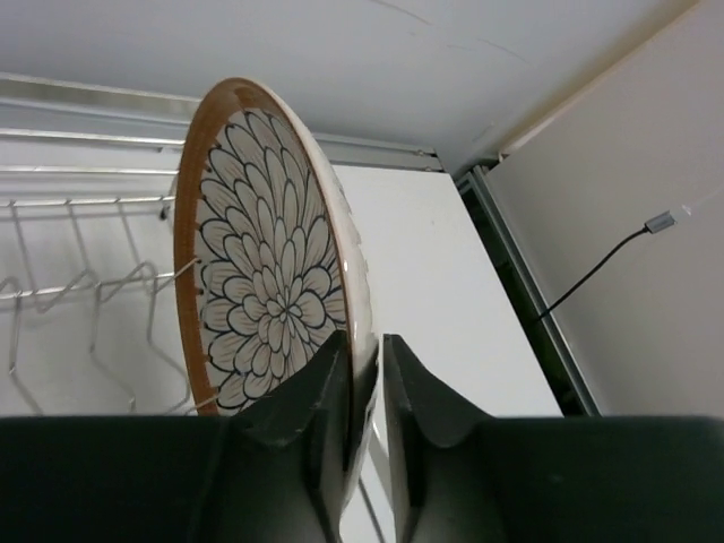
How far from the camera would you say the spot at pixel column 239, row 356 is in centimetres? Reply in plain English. The depth is 23.3 centimeters.
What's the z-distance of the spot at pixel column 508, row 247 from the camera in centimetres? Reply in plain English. Around 81.9 centimeters.
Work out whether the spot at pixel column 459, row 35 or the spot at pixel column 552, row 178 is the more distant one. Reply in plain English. The spot at pixel column 552, row 178 is deeper.
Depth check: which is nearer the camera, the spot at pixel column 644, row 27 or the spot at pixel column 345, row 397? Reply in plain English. That would be the spot at pixel column 345, row 397.
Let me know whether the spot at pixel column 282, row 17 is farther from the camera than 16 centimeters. yes
